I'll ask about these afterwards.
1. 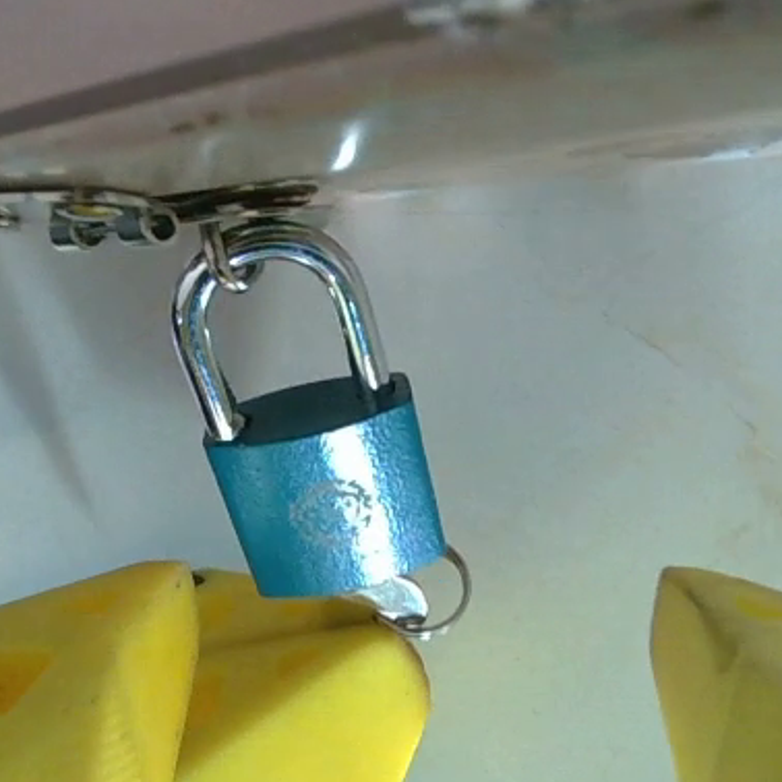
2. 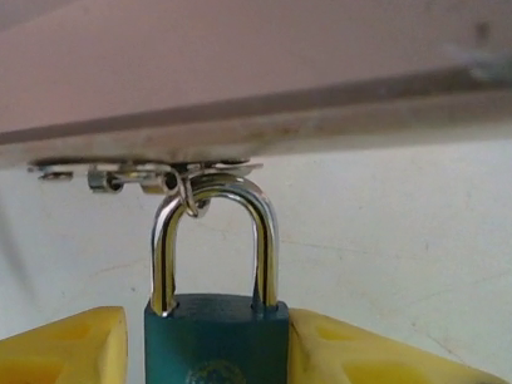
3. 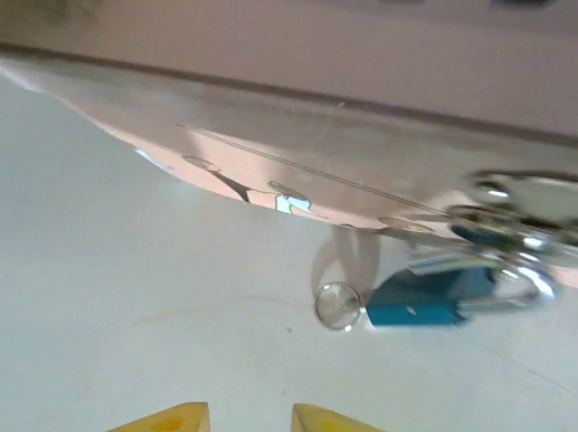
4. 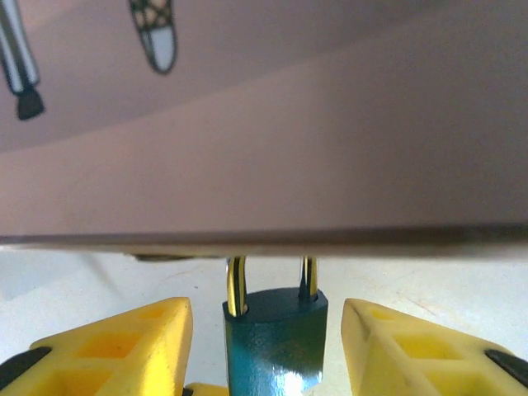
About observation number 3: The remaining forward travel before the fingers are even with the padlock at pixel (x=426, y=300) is 1.0 inches.
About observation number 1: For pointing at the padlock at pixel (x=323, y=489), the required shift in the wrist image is up.
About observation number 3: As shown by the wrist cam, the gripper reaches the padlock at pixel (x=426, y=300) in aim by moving up.
